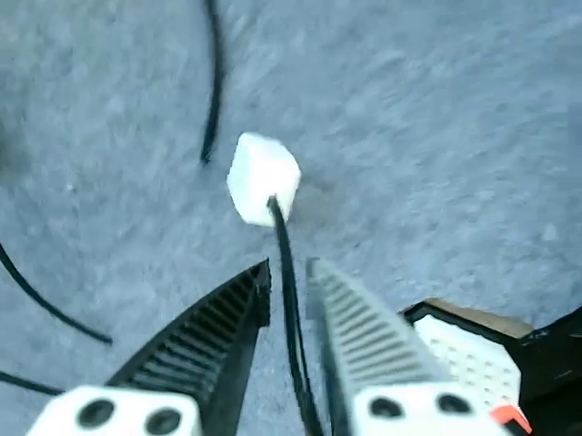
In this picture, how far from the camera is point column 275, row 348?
24.0 cm

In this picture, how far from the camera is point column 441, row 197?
20.3 cm

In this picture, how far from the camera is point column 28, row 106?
20.8 cm

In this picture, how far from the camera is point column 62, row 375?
26.2 cm

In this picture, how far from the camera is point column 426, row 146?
19.6 cm

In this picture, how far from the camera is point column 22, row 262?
23.7 cm

